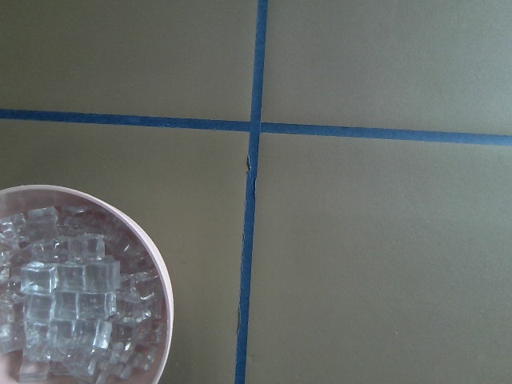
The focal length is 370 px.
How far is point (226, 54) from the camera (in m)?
0.372
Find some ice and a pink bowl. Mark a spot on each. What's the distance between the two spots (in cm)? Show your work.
Ice: pixel (38, 275), depth ~ 31.3 cm
Pink bowl: pixel (17, 199), depth ~ 29.5 cm
Gap across the image ~ 6.5 cm
Depth gap = 31.3 - 29.5 = 1.8 cm
Distance = sqrt(gap across the image**2 + depth gap**2) = sqrt(6.5**2 + 1.8**2) = 6.7 cm
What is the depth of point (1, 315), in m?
0.324
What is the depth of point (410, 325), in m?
0.366
